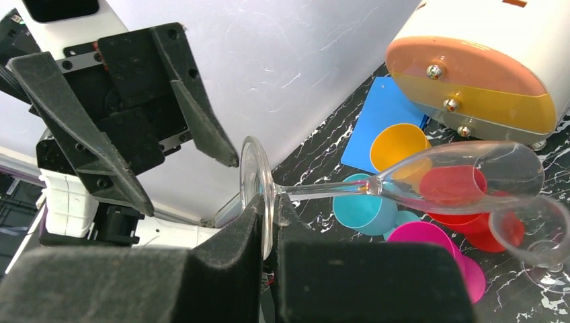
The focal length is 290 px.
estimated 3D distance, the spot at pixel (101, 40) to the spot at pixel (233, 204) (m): 0.767
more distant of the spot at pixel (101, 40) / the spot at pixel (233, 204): spot at pixel (233, 204)
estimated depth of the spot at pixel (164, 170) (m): 0.802
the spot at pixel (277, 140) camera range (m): 0.844
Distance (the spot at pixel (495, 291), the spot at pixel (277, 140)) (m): 0.595
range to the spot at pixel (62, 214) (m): 0.411
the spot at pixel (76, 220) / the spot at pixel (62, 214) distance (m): 0.020
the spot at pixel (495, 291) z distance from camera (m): 0.405
